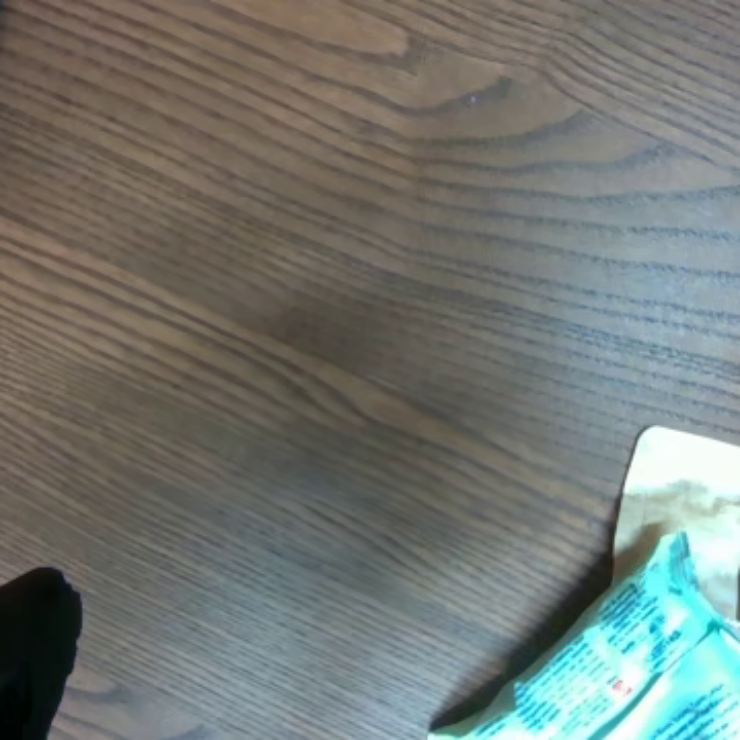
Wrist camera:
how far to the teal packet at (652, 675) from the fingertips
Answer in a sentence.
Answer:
The gap between the jaw tips and the teal packet at (652, 675) is about 16.5 centimeters.
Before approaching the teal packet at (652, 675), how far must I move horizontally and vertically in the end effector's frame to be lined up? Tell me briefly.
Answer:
Move the gripper 7.9 centimeters right and 11.7 centimeters down.
